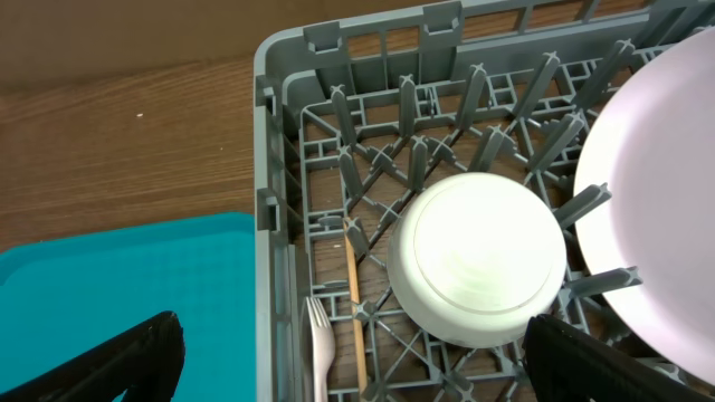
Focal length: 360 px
The actual distance between the fork near (321, 346) and the chopstick near (355, 302) is close to 4cm.
Between the chopstick near (355, 302) and the spot at pixel (239, 50), the one more in the foreground is the chopstick near (355, 302).
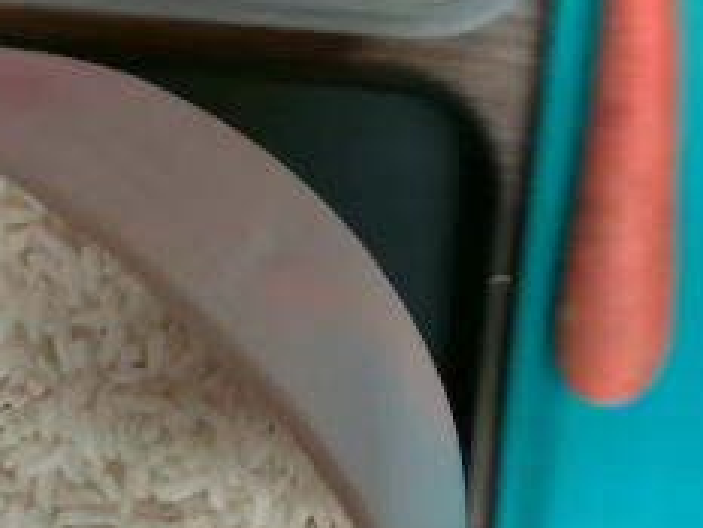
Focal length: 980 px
The actual distance between the spot at pixel (511, 478) and the spot at pixel (532, 260) is close to 6cm.
